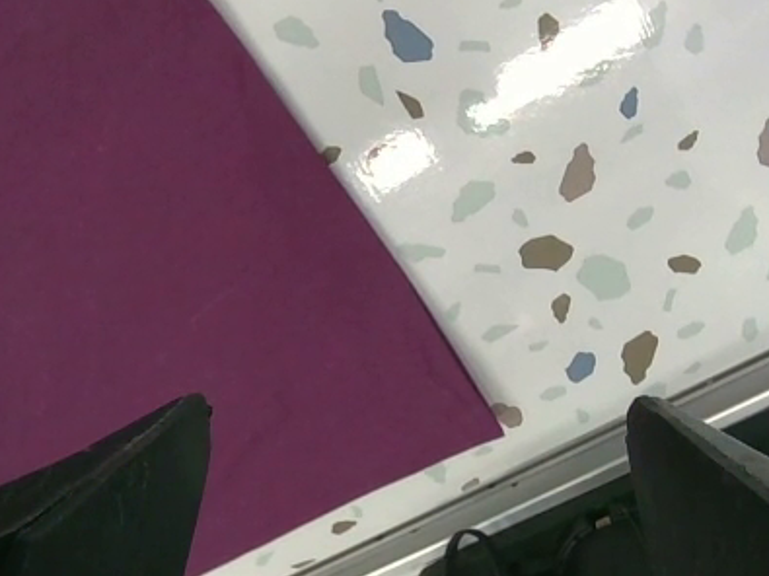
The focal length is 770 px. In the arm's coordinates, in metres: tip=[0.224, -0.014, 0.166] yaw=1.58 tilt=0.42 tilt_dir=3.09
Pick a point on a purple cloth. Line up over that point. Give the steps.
Purple cloth: pixel (65, 218)
Spot straight below the gripper: (411, 186)
Error right in the image ≈ -0.132 m
Error up in the image ≈ -0.010 m
Image right, in the arm's axes = (cos(yaw), sin(yaw)) = (cos(1.58), sin(1.58)) = (-0.009, 1.000)
Image up, in the arm's axes = (-sin(yaw), cos(yaw)) = (-1.000, -0.009)
Move = error right × image right + error up × image up = -0.132 × (-0.009, 1.000) + (-0.010) × (-1.000, -0.009) = (0.011, -0.132) m
Target = tip + move = (0.224, -0.014) + (0.011, -0.132) = (0.235, -0.146) m
Distance to move = √(0.011² + (-0.132)²) = 0.132 m
Lined up before the move (within 0.02 m)? 0.132 ≥ 0.02, so no
